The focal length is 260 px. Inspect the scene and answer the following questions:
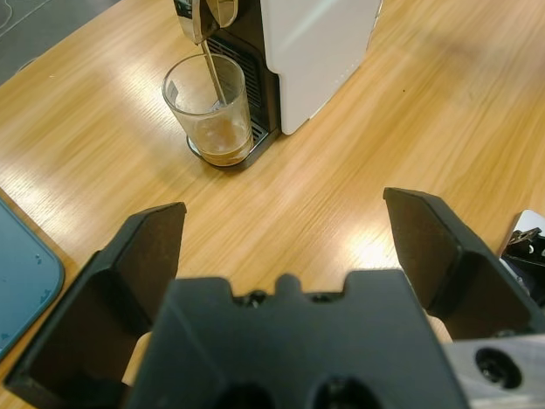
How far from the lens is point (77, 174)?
13.18 inches

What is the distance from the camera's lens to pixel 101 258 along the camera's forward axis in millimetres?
76

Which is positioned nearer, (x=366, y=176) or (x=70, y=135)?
(x=366, y=176)

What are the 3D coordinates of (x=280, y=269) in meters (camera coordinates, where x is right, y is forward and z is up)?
(0.009, 0.274, -0.070)

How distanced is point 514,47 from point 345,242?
428mm

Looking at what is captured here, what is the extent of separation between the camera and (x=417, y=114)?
0.350m

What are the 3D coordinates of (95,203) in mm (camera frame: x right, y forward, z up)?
(-211, 317, 1)

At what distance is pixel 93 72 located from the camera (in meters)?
0.407

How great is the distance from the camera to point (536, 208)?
288 mm

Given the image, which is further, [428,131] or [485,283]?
[428,131]

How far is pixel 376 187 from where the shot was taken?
1.013ft

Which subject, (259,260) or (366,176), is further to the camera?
(366,176)

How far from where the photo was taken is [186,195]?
0.316 m

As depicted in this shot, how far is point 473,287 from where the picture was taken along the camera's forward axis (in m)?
0.071

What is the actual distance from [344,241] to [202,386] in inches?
10.29

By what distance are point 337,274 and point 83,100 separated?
1.375 feet

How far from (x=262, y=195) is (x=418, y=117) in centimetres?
23.5

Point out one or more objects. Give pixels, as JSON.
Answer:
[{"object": "glass", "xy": [210, 104]}]
